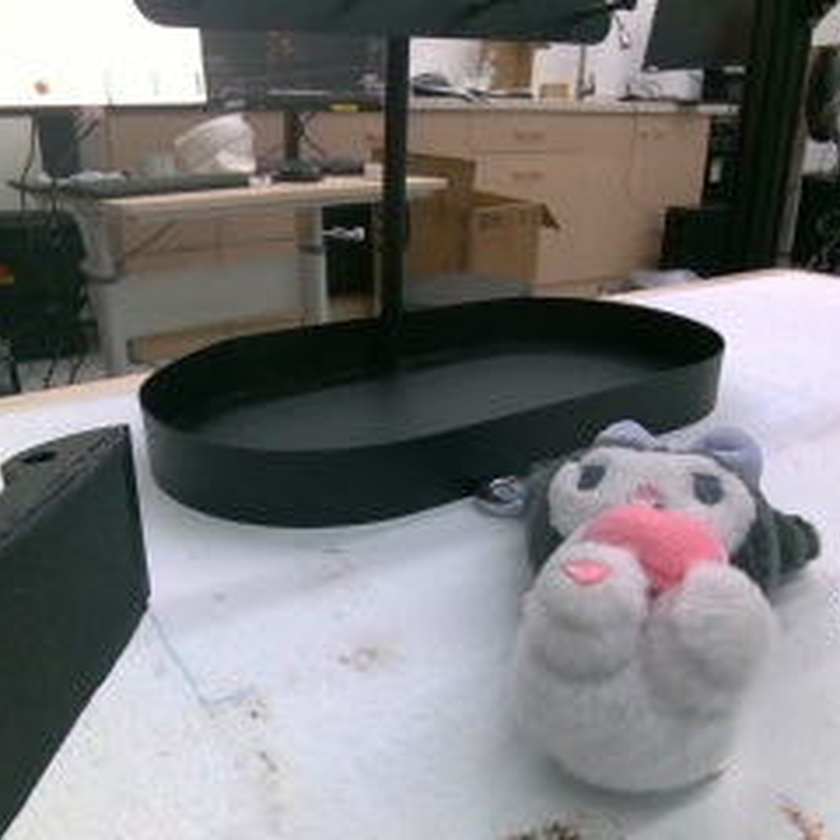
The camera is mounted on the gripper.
Operator: How wide do my fingers need to spread to hold the small plush toy @ (649, 621)?
Robot: 0.041 metres
Operator: Looking at this photo, is the small plush toy @ (649, 621) or the black tray @ (334, 425) farther from where the picture was taken?
Robot: The black tray
Operator: Please estimate how far the small plush toy @ (649, 621) lies from the black tray @ (334, 425).
Robot: 0.223 metres
